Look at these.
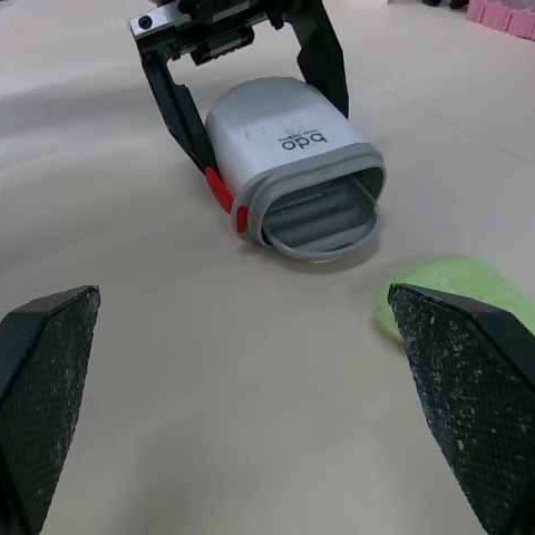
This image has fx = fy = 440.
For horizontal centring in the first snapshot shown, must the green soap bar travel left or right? left
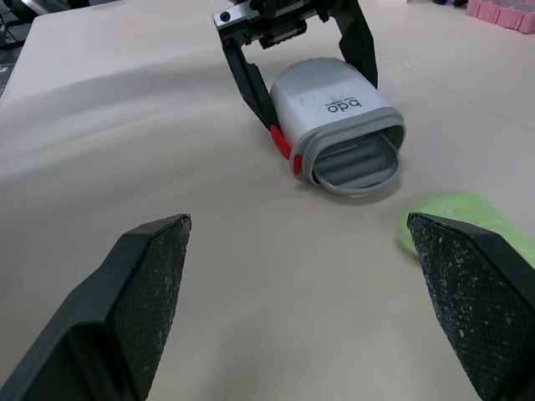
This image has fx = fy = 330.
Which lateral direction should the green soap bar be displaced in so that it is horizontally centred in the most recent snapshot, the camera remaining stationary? left
